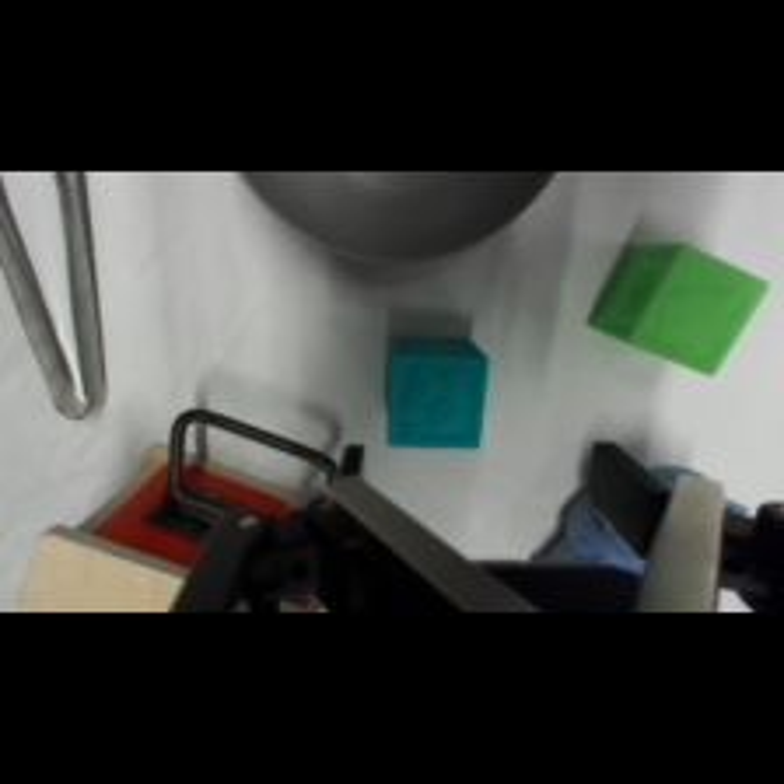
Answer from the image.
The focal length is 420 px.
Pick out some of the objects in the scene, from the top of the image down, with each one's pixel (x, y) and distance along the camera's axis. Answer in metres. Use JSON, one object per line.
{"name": "gray bowl", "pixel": [365, 215], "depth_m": 0.239}
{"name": "green cube", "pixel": [684, 306], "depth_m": 0.231}
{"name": "teal cube", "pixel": [435, 386], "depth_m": 0.240}
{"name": "metal tongs", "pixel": [78, 390], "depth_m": 0.282}
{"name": "blue cloth", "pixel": [586, 537], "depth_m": 0.294}

